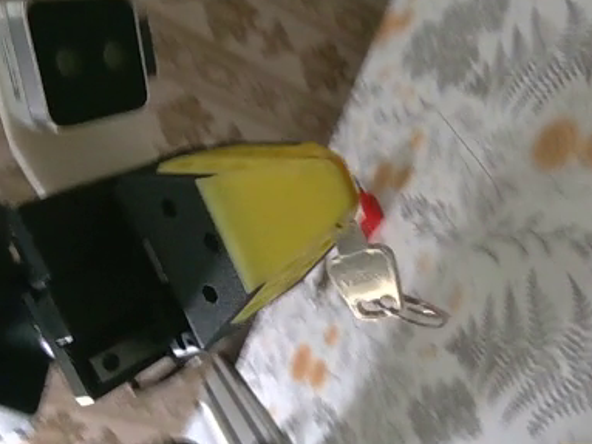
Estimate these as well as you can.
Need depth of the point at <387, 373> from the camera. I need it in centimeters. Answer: 48.0
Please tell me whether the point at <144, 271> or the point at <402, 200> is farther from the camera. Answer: point at <402, 200>
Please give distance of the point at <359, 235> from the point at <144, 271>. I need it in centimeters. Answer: 7.4
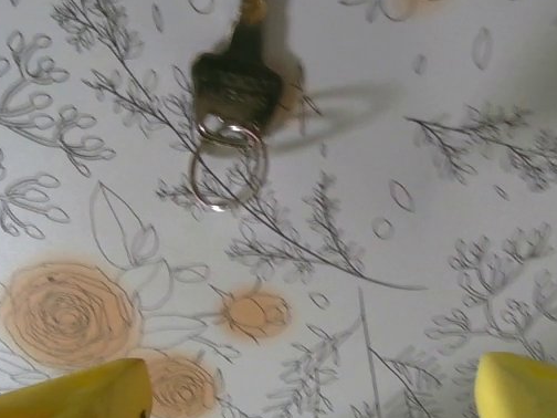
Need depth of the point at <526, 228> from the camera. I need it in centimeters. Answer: 13.2
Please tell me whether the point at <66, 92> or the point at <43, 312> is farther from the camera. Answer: point at <43, 312>
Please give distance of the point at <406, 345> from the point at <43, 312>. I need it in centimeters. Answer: 11.6
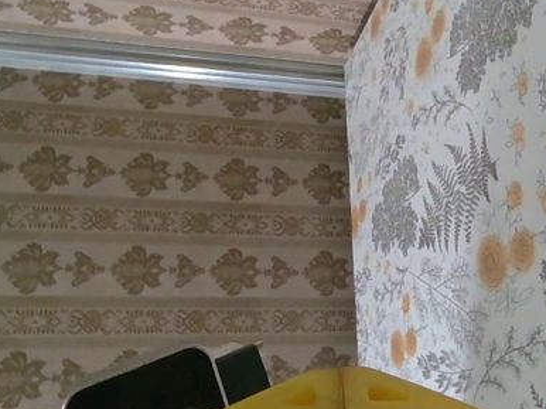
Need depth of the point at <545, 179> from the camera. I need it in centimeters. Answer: 33.9
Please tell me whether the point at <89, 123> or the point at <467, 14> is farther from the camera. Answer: point at <89, 123>
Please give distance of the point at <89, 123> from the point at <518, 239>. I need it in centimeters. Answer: 66.6
